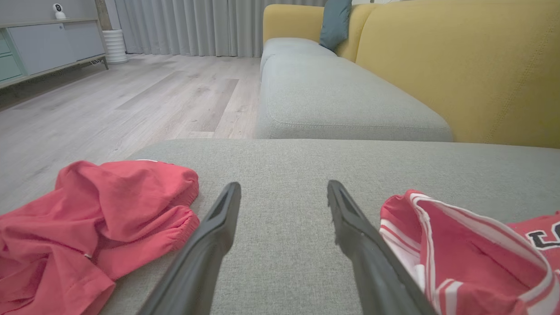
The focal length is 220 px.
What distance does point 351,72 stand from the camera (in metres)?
1.002

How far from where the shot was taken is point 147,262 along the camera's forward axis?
180 mm

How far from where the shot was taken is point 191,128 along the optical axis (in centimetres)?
127.9

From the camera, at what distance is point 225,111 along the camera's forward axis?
59.84 inches

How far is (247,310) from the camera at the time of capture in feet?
0.541

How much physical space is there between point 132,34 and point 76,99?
223.7 cm

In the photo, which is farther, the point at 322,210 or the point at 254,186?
the point at 254,186

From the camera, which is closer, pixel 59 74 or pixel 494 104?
pixel 494 104

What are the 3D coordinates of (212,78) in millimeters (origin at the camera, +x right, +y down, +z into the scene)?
(-669, -786, 2260)

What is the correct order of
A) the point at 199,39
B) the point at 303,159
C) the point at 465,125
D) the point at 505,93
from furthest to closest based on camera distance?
the point at 199,39 > the point at 465,125 > the point at 505,93 > the point at 303,159

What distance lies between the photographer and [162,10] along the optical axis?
314.4 cm

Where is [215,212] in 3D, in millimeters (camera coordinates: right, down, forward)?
(-25, 22, 86)

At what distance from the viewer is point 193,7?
314.3 cm

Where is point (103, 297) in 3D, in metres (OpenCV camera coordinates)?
(-0.133, 0.105, 0.157)

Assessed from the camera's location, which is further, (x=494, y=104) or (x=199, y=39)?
(x=199, y=39)

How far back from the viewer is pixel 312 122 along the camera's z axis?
58.8 centimetres

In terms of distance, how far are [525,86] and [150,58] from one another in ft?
12.063

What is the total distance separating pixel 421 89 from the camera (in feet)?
2.677

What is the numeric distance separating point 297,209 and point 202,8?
12.328 feet

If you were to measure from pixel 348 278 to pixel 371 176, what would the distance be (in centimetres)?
16.4

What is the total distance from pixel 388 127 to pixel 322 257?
19.64 inches

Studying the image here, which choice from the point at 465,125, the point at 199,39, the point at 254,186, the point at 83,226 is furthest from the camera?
the point at 199,39

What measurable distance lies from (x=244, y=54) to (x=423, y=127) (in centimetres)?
338.2
